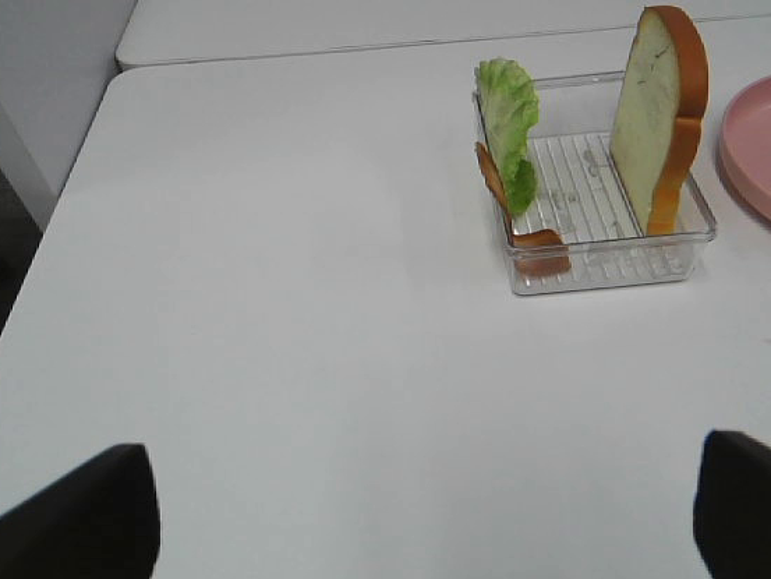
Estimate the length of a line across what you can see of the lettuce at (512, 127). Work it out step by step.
Real size ≈ 10.9 cm
Edges: (503, 59), (524, 211)
Apparent size = √((524 - 503)² + (211 - 59)²) = 153 px
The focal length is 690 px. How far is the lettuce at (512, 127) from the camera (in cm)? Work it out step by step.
Depth = focal length · real size / apparent size = 690 · 10.9 / 153 = 49.2 cm
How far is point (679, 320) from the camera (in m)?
0.450
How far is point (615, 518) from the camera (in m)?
0.365
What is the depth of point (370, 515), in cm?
37.2
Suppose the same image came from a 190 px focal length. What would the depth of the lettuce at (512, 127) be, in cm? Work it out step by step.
Depth = focal length · real size / apparent size = 190 · 10.9 / 153 = 13.5 cm
